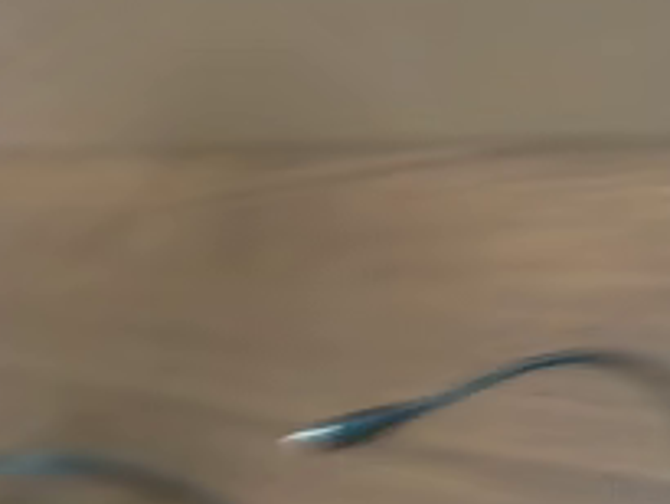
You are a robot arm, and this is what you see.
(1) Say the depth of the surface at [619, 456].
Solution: 0.386 m
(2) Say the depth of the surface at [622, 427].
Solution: 0.393 m
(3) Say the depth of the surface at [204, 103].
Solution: 0.629 m
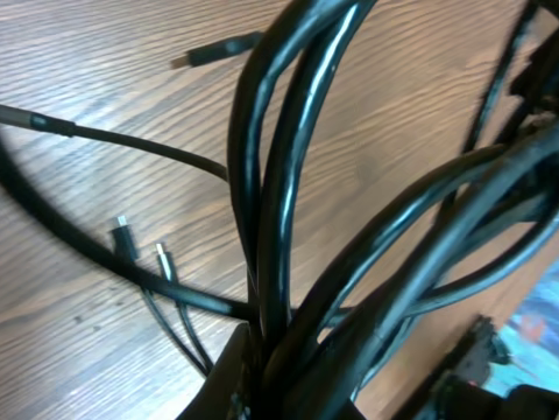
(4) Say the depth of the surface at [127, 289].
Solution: 0.325 m
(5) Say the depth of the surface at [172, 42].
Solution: 0.347 m
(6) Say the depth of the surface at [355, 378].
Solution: 0.068 m
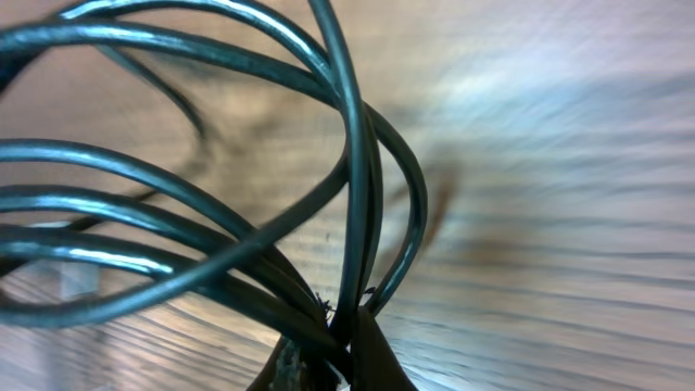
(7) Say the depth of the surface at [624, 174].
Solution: 0.116 m
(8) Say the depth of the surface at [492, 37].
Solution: 0.130 m
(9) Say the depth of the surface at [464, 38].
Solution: 0.133 m
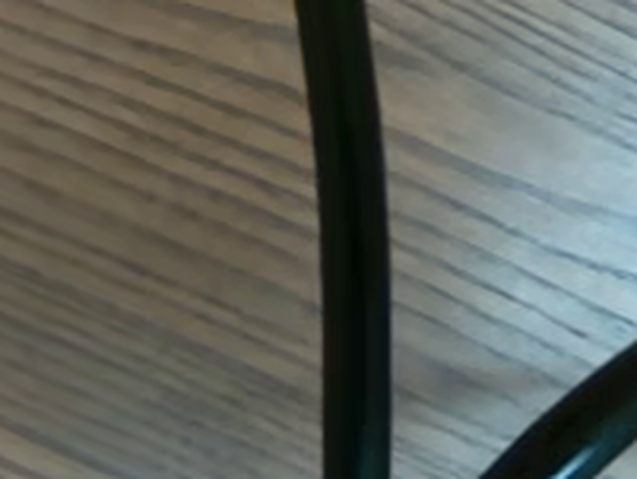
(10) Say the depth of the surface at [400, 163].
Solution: 0.241 m
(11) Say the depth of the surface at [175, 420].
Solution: 0.251 m
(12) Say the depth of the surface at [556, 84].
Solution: 0.236 m
